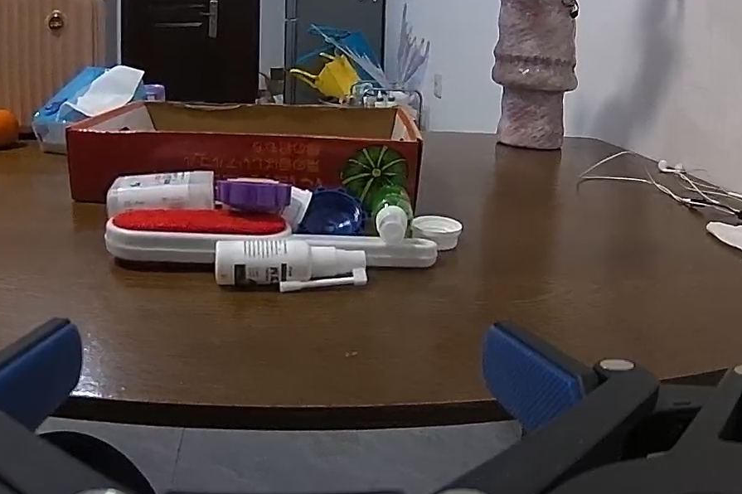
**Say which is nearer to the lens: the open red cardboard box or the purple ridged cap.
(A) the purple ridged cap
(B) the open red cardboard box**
(A)

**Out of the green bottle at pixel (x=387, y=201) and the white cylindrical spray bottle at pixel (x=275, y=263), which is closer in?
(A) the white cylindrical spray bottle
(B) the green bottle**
(A)

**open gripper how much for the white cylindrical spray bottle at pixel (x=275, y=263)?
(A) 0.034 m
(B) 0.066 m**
(A)

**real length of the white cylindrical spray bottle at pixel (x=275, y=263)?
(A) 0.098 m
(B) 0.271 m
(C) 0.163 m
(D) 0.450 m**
(A)

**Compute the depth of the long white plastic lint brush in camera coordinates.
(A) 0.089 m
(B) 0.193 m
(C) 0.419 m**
(C)

